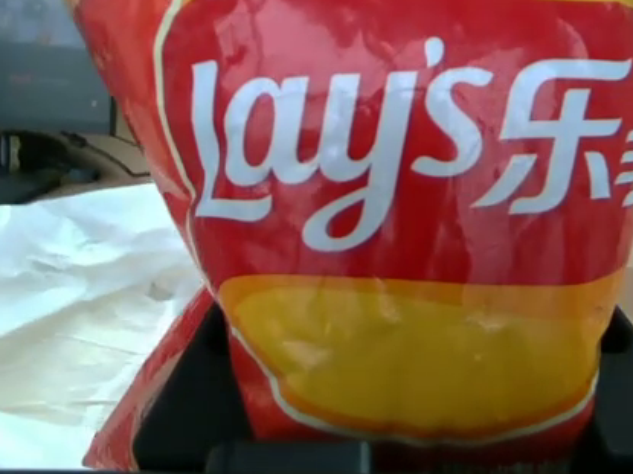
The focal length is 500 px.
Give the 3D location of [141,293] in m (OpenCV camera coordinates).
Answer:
(-0.144, 0.047, 0.431)

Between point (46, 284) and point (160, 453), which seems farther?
point (46, 284)

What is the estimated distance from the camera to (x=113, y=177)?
2.467 ft

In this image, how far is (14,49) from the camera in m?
0.601

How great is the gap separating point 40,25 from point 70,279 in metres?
0.360

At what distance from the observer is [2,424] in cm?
25.0

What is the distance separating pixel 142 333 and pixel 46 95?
360 millimetres

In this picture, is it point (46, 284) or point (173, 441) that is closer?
point (173, 441)

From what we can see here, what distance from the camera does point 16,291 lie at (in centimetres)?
37.2

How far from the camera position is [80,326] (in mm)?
393

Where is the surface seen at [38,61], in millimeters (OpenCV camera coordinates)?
(-316, -201, 597)

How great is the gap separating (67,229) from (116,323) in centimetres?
8.1

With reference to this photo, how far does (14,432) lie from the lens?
247 millimetres

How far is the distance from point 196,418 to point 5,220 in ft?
1.107

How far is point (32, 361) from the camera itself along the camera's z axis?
350 mm

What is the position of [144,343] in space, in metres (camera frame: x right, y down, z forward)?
(-0.124, 0.078, 0.380)

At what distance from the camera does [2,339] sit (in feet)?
1.146

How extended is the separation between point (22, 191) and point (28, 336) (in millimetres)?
368

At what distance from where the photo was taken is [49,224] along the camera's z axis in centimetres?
38.7

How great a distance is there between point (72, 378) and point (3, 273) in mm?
93
